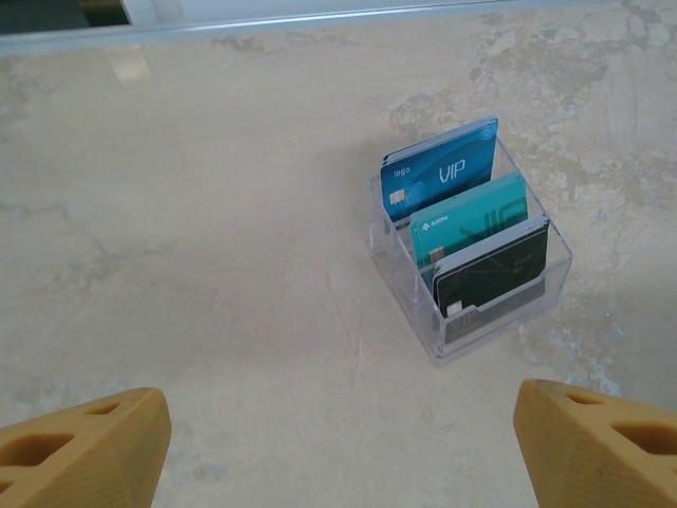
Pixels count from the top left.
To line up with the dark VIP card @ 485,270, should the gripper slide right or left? right
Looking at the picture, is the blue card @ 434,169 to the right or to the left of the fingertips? right
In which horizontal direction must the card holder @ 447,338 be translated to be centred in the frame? left
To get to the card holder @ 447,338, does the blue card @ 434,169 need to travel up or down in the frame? down
